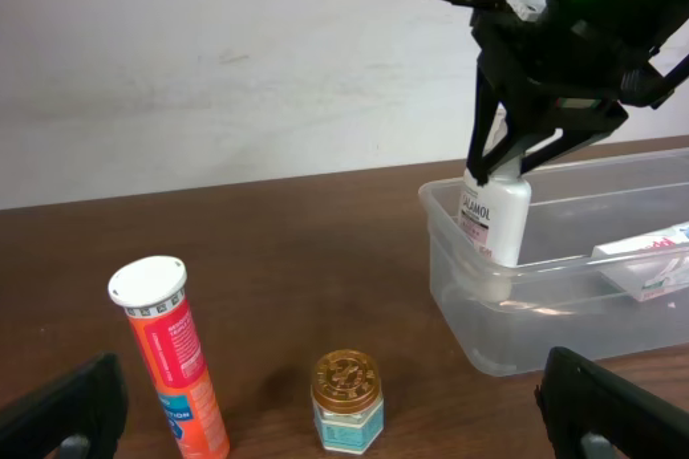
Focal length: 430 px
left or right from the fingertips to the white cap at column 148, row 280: Left.
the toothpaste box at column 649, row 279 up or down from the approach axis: Down.
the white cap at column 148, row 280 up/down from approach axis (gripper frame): Down: 4 cm.
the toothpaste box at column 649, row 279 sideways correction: Right: 19 cm.
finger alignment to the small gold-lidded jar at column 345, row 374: Right: 1 cm and down: 11 cm.
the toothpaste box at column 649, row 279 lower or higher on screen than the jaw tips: Higher.
